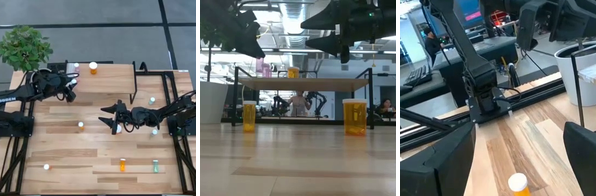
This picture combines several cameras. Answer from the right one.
Would a 77 mm advance of the TCP along its approach vector fall short of the small orange bottle at <517, 187>? Write 1 for yes and 0 for no.
1
wrist cam: the small orange bottle at <517, 187> above or below the jaws' center line, how far
down 150 mm
